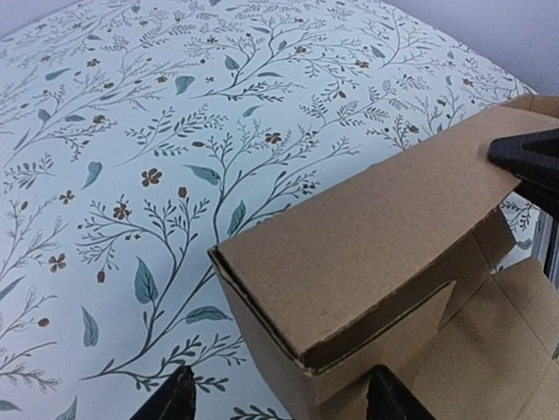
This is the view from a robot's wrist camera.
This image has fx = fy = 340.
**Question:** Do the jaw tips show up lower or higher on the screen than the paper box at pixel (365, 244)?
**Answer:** lower

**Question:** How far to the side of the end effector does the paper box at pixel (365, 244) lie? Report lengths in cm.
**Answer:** 2.3 centimeters to the right

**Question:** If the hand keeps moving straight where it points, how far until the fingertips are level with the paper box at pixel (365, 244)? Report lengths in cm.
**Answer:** 2.0 centimeters

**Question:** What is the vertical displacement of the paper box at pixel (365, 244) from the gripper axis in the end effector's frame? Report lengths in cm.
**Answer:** 3.8 centimeters up

